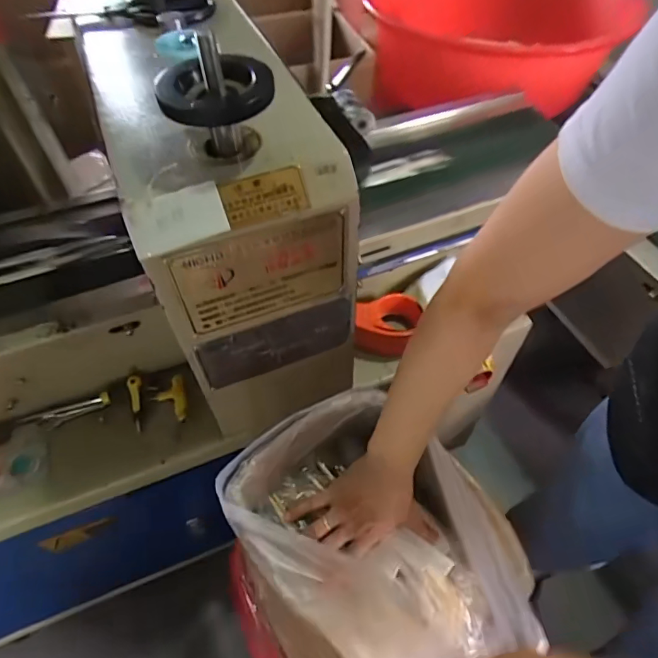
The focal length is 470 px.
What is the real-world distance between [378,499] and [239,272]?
0.939ft

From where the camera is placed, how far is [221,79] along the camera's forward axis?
0.39 meters

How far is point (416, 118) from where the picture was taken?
0.92m

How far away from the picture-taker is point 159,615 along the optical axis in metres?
1.06

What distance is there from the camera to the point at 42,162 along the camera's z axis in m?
0.79

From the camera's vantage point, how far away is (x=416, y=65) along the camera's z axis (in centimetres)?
105.3

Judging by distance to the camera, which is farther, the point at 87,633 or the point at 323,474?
the point at 87,633

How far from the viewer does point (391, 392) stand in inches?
17.64

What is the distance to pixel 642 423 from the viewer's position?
1.528ft

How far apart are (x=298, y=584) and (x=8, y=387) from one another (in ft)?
1.59

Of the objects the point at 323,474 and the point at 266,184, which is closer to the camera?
the point at 266,184

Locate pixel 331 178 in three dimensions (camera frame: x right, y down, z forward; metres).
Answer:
(0.003, -0.137, 0.426)

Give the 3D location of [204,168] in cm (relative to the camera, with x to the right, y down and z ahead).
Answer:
(-11.1, -14.3, 41.9)

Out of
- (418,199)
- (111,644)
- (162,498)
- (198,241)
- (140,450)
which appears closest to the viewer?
(198,241)

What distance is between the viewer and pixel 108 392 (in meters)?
0.71

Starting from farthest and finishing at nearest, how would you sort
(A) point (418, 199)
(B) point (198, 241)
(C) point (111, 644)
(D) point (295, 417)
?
(C) point (111, 644) → (A) point (418, 199) → (D) point (295, 417) → (B) point (198, 241)

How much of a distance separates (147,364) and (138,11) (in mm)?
479

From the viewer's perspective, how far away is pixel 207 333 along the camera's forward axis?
495mm

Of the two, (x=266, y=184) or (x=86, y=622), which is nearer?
(x=266, y=184)

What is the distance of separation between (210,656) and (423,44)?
4.636 ft

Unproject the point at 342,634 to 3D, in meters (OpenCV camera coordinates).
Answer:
(0.012, 0.273, 0.418)

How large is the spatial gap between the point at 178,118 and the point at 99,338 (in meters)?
0.37

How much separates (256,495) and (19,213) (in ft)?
1.89
